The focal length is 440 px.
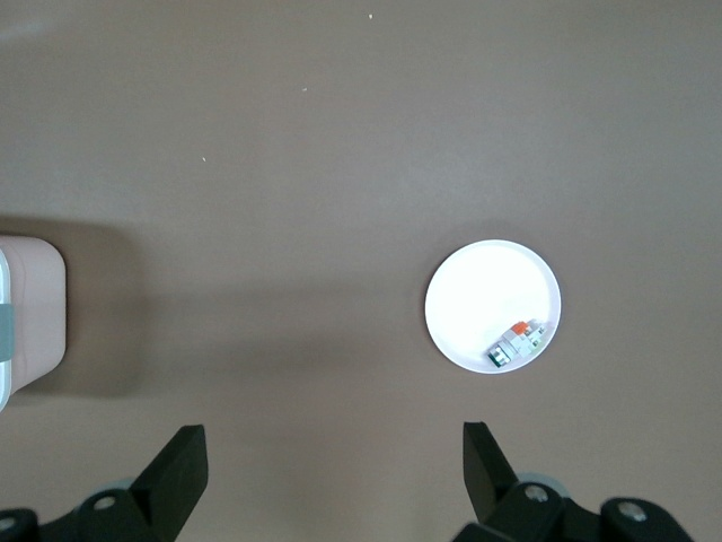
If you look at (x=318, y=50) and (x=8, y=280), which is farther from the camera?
(x=318, y=50)

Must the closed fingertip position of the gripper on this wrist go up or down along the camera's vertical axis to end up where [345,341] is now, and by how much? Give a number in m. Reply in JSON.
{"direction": "down", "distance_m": 0.038}

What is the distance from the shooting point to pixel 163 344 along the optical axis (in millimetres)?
628

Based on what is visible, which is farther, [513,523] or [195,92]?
[195,92]

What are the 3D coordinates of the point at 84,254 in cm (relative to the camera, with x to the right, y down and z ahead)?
(-39.8, -2.6, 61.6)

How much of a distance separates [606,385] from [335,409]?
1.280ft

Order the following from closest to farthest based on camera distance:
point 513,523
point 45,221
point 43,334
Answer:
point 513,523, point 43,334, point 45,221

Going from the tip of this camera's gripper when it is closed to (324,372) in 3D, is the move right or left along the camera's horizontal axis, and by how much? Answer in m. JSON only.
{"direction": "left", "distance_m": 0.045}

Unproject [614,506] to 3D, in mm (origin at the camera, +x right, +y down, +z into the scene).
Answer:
(57, 53, 98)

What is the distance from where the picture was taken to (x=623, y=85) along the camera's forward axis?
22.67 inches

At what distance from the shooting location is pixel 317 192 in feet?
1.968

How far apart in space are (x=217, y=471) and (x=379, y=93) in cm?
59.2

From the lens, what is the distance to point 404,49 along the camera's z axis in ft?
1.893

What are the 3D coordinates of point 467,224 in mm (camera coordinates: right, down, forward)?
(143, -67, 600)

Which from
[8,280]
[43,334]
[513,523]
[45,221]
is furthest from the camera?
[45,221]

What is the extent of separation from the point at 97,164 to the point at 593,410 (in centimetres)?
78.5

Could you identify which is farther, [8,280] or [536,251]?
[536,251]

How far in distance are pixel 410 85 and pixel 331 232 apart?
0.223m

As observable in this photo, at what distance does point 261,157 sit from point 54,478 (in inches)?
22.63

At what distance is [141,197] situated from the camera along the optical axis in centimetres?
60.6

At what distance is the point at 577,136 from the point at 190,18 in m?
0.543

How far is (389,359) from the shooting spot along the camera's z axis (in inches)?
24.53

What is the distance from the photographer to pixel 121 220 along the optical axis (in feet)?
2.001

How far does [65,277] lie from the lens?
616mm

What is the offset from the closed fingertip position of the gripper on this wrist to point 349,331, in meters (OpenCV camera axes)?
(-0.009, 0.023, 0.456)

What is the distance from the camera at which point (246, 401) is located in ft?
2.081

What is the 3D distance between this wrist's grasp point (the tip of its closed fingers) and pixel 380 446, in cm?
51.3
